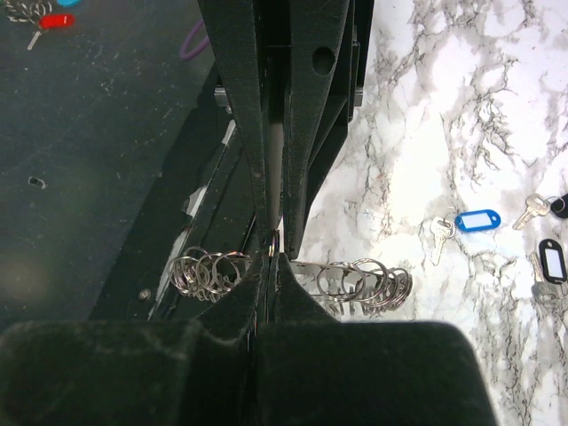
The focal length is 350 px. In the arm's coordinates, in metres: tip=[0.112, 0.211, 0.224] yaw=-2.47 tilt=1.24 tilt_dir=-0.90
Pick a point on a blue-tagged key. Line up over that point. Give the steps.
Blue-tagged key: at (482, 219)
Where the gripper would land: (283, 312)
Gap right in the image ≈ 0.216 m
Gap up in the image ≈ 0.092 m
Image right, in the arm's axes = (cos(yaw), sin(yaw)) = (cos(-2.47), sin(-2.47)) = (-0.783, -0.622)
Image up, in the arm's axes = (-sin(yaw), cos(yaw)) = (0.622, -0.783)
Move = gap right * image right + gap up * image up = 0.216 * (-0.783, -0.622) + 0.092 * (0.622, -0.783) = (-0.112, -0.206) m
New position = tip + move = (0.112, 0.211) + (-0.112, -0.206) = (0.000, 0.005) m
Length of the move = sqrt((-0.112)^2 + (-0.206)^2) = 0.234 m
Already lined up (within 0.02 m)? 0.234 >= 0.02, so no
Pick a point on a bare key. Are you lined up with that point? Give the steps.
Bare key: at (537, 206)
Where the gripper would land: (283, 312)
Gap right in the image ≈ 0.282 m
Gap up in the image ≈ 0.107 m
Image right, in the arm's axes = (cos(yaw), sin(yaw)) = (cos(-2.47), sin(-2.47)) = (-0.783, -0.622)
Image up, in the arm's axes = (-sin(yaw), cos(yaw)) = (0.622, -0.783)
Move = gap right * image right + gap up * image up = 0.282 * (-0.783, -0.622) + 0.107 * (0.622, -0.783) = (-0.154, -0.259) m
New position = tip + move = (0.112, 0.211) + (-0.154, -0.259) = (-0.042, -0.048) m
Length of the move = sqrt((-0.154)^2 + (-0.259)^2) = 0.301 m
Lined up (within 0.02 m)? 0.301 >= 0.02, so no
